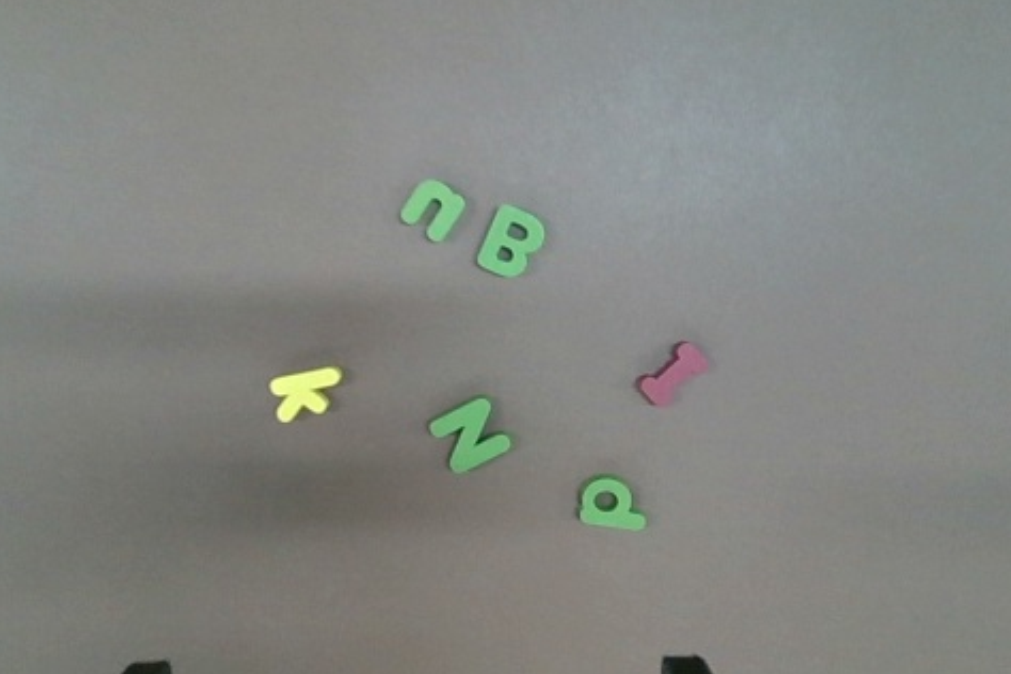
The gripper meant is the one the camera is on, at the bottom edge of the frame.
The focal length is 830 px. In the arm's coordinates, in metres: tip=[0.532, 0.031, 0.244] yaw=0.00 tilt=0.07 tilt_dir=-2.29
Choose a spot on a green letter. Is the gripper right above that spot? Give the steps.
Green letter: at (476, 451)
Going straight down, the gripper lands at: (470, 410)
Gap right in the picture ≈ 0.003 m
Gap up in the picture ≈ -0.020 m
Picture right, in the arm's axes = (cos(yaw), sin(yaw)) = (cos(0.00), sin(0.00)) = (1.000, 0.000)
Picture up, in the arm's axes = (-sin(yaw), cos(yaw)) = (0.000, 1.000)
Move = gap right × picture right + gap up × picture up = 0.003 × (1.000, 0.000) + (-0.020) × (0.000, 1.000) = (0.003, -0.020) m
Target = tip + move = (0.532, 0.031) + (0.003, -0.020) = (0.535, 0.011) m
Length of the move = √(0.003² + (-0.020)²) = 0.02022 m
Lined up (within 0.02 m)? 0.02022 ≥ 0.02, so no
